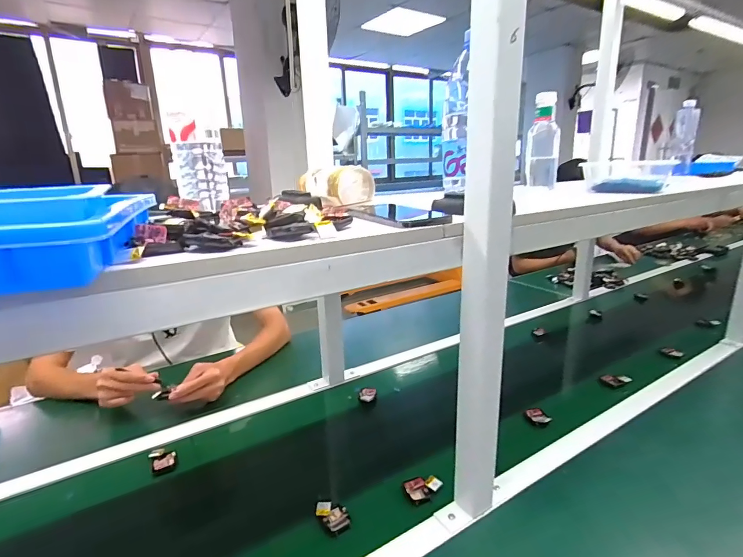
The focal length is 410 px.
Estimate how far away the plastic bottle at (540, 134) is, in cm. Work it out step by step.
Opposite edges: (547, 91), (539, 186)
True size ≈ 20.9 cm
Size in the image = √((547 − 539)² + (186 − 91)²) = 95 px
Depth = focal length × true size / size in the image = 410 × 20.9 / 95 = 90.2 cm
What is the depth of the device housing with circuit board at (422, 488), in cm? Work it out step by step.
Opposite edges: (406, 495), (442, 481)
True size ≈ 6.0 cm
Size in the image = √((442 − 406)² + (495 − 481)²) = 39 px
Depth = focal length × true size / size in the image = 410 × 6.0 / 39 = 63.1 cm
